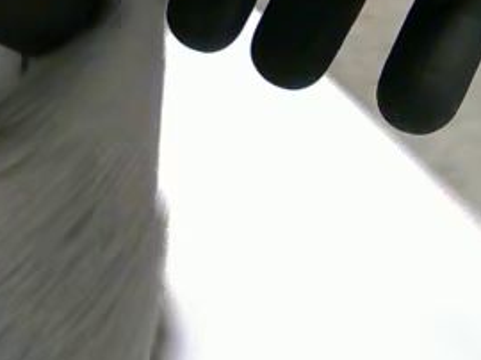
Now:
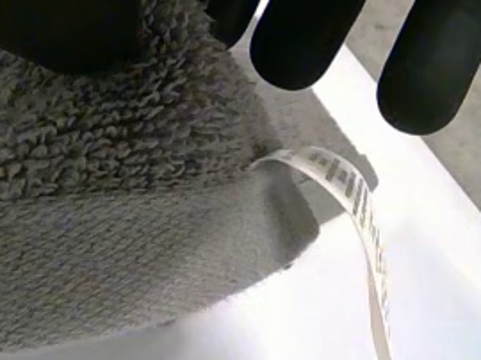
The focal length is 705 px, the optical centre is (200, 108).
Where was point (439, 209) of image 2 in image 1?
[467, 262]
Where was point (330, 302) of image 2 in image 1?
out of view
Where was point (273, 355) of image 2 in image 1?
out of view
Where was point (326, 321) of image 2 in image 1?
out of view
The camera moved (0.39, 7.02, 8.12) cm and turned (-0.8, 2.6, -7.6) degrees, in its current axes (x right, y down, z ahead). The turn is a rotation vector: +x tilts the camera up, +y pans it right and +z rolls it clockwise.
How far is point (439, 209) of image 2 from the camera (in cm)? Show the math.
Same point in image 1: (467, 262)
Lens distortion: small
With the camera's turn undone = (467, 262) rotated by (0.8, -2.6, 7.6) degrees = (409, 281)
Disparity in y = 281 - 209 = 72 px
Pixels from centre = 281 - 108 = 173 px
Depth = (focal length * move down - pixels from centre * move ahead) / disparity = (705 * 7.02 - 173 * 8.12) / 72 = (4949.1 - 1404.76) / 72 = 3544.34 / 72 = 49.2 cm
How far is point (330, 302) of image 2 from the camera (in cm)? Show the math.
Same point in image 1: out of view, so can't triangulate
Estimated depth ~ 28.8 cm
